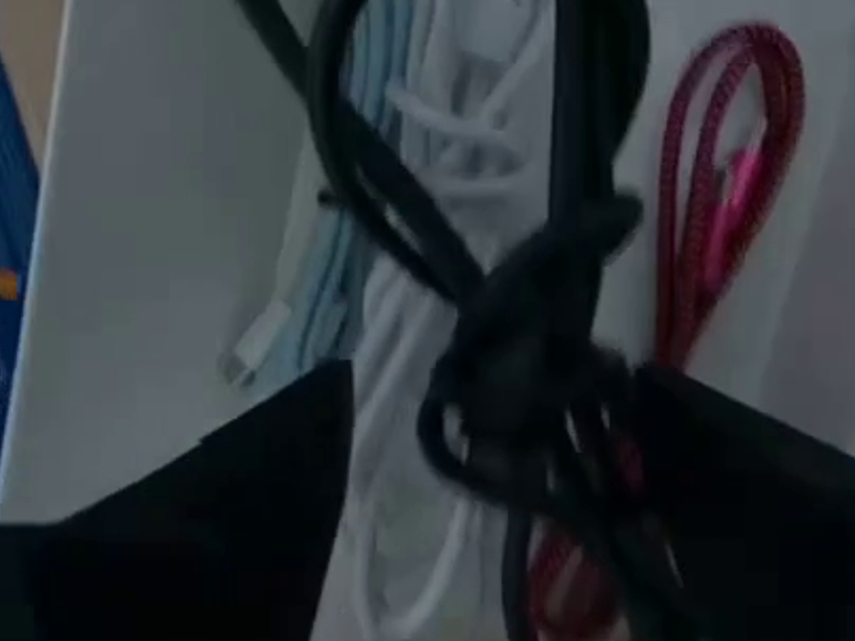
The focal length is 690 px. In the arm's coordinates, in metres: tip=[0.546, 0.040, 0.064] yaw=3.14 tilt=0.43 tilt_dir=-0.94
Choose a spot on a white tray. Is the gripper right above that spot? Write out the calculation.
White tray: pixel (168, 212)
Where the gripper would land: (508, 401)
Gap right in the picture: about -0.073 m
Gap up in the picture: about 0.034 m
Picture right, in the arm's axes = (cos(yaw), sin(yaw)) = (cos(3.14), sin(3.14)) = (-1.000, 0.002)
Picture up, in the arm's axes = (-sin(yaw), cos(yaw)) = (-0.002, -1.000)
Move = gap right * picture right + gap up * picture up = -0.073 * (-1.000, 0.002) + 0.034 * (-0.002, -1.000) = (0.073, -0.034) m
Target = tip + move = (0.546, 0.040) + (0.073, -0.034) = (0.619, 0.006) m
Distance to move = sqrt(0.073^2 + (-0.034)^2) = 0.081 m
Lined up (within 0.02 m)? 0.081 >= 0.02, so no
